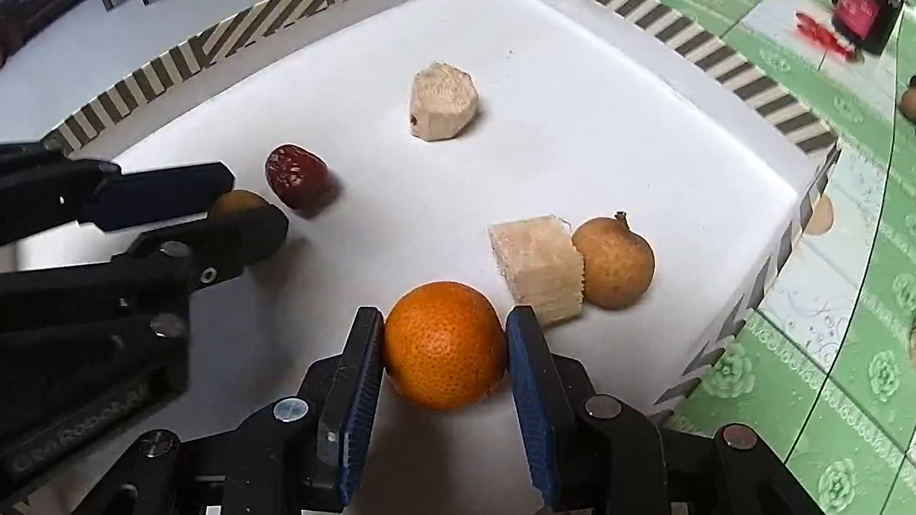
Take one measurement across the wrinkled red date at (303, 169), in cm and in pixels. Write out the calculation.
Actual size ≈ 2.0 cm
Edges: (278, 195), (317, 156)
Apparent size = sqrt((317 - 278)^2 + (195 - 156)^2) = 55 px
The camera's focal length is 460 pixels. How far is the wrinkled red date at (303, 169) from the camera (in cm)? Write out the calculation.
Depth = focal length * actual size / apparent size = 460 * 2.0 / 55 = 16.7 cm
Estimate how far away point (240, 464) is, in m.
0.062
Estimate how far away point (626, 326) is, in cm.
13.4
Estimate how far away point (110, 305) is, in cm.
8.0
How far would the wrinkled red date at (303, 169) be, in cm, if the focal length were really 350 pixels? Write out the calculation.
Depth = focal length * actual size / apparent size = 350 * 2.0 / 55 = 12.7 cm
